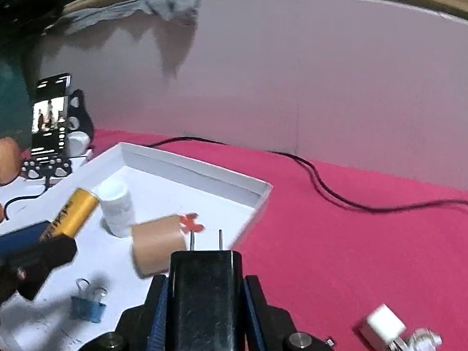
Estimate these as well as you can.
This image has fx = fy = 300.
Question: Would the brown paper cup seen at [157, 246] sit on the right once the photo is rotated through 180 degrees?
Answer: yes

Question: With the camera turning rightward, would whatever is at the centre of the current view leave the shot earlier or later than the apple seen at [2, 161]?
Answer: later

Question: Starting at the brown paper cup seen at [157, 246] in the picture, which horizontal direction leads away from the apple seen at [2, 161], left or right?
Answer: right

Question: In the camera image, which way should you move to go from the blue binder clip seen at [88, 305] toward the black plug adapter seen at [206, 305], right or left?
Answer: right

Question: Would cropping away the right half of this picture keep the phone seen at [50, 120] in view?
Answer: yes

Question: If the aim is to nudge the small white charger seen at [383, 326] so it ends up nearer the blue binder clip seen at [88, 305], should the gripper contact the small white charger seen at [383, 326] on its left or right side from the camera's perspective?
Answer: right

